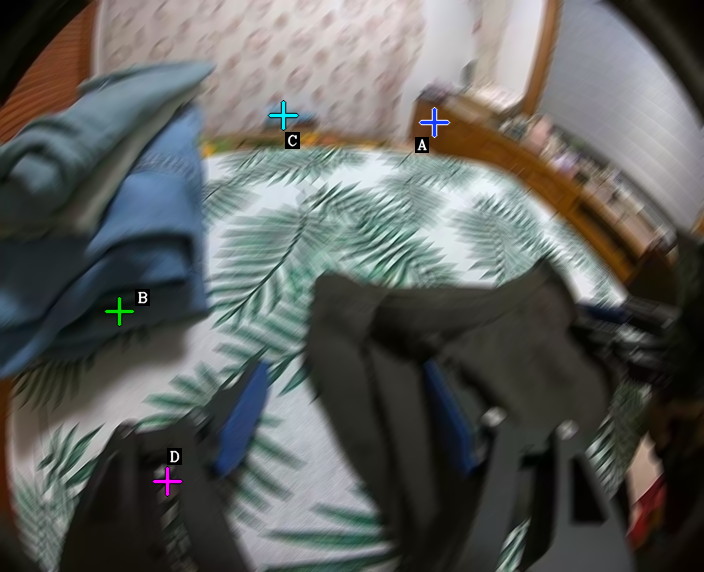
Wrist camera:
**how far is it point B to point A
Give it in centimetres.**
209.5 centimeters.

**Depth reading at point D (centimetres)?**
7.4 centimeters.

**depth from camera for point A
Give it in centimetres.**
159.8 centimeters.

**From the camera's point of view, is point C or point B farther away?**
Point C.

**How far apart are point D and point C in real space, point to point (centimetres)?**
191.7 centimeters.

